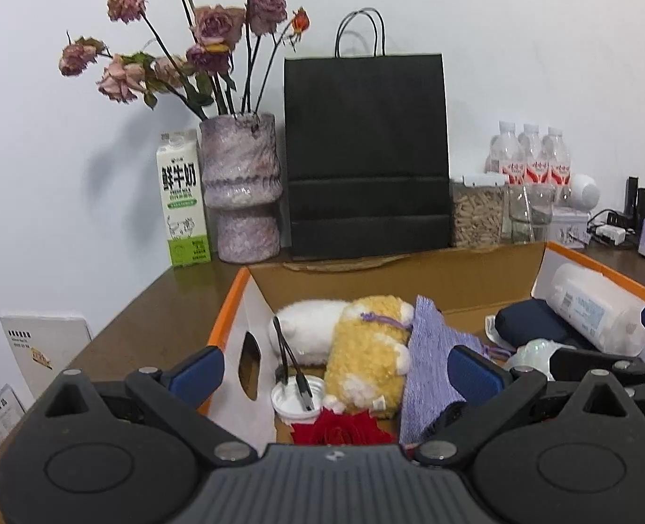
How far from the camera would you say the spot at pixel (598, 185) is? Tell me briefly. Depth: 61.5 centimeters.
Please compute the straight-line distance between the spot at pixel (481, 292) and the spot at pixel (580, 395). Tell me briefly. It comes to 29.2 centimeters.
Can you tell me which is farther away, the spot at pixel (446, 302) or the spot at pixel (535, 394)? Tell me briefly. It's the spot at pixel (446, 302).
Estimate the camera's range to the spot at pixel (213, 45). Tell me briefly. The depth is 37.8 centimeters.
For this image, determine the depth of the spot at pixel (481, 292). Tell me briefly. I'd say 34.3 centimeters.
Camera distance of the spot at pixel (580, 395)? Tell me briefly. The camera is 6.9 centimeters from the spot at pixel (580, 395).
